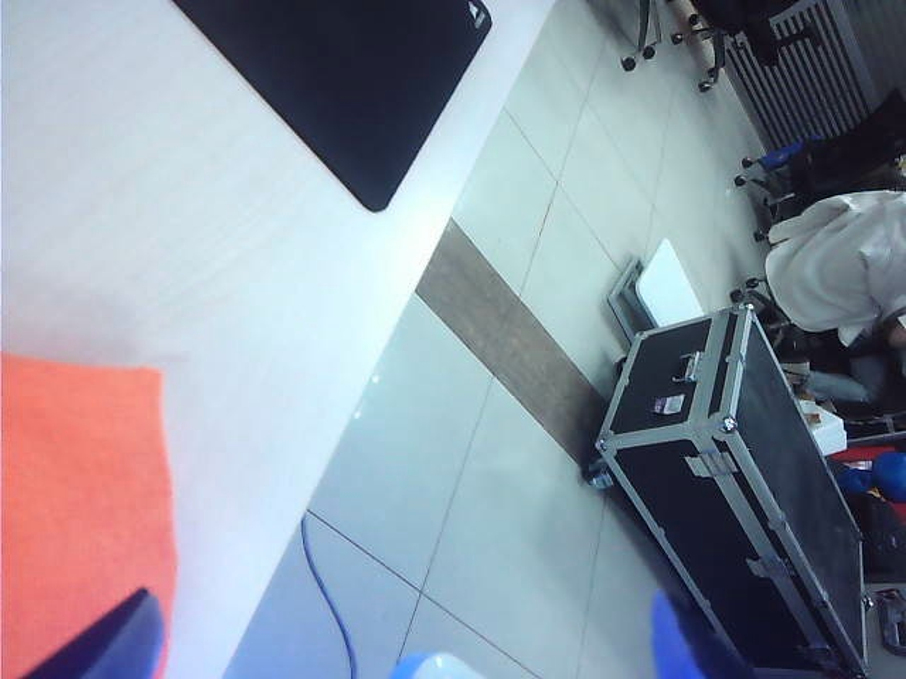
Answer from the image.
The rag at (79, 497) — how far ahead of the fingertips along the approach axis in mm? around 128 millimeters
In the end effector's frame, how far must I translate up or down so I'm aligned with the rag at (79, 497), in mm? down by 99 millimeters
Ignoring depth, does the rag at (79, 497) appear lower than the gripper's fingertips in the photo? no
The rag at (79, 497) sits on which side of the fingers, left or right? left
